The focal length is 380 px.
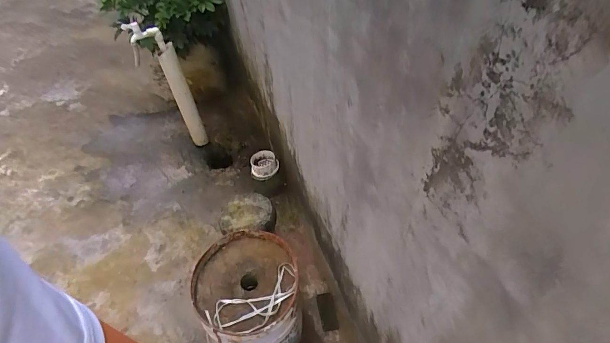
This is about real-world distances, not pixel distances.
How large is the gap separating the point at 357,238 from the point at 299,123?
38.5 centimetres

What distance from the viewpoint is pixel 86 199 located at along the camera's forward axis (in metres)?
1.55

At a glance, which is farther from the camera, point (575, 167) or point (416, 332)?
point (416, 332)

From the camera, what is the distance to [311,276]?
126.8 cm

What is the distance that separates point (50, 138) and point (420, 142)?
6.130 ft

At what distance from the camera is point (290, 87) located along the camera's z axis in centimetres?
101.6

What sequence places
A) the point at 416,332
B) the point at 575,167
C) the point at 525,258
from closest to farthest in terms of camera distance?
1. the point at 575,167
2. the point at 525,258
3. the point at 416,332

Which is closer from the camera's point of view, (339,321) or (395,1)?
(395,1)

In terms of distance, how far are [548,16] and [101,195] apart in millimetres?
1657

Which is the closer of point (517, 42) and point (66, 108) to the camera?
point (517, 42)

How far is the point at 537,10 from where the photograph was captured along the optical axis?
0.961ft

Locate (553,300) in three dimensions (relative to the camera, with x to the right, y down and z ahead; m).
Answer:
(0.232, 0.121, 0.351)

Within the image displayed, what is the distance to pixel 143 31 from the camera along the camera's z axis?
126.6 cm

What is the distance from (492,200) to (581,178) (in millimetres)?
107

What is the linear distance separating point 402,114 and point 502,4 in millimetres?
207

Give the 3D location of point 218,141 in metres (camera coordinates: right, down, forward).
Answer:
(-0.404, -0.140, 1.757)

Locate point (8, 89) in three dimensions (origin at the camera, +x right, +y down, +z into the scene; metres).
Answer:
(-1.597, -0.444, 2.020)

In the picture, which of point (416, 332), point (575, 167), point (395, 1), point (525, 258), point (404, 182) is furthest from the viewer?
point (416, 332)

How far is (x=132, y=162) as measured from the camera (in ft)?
5.32

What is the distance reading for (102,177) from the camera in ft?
5.34

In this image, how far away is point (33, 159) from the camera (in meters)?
1.71

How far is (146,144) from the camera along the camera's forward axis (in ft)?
5.71

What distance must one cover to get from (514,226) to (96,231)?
1504 millimetres
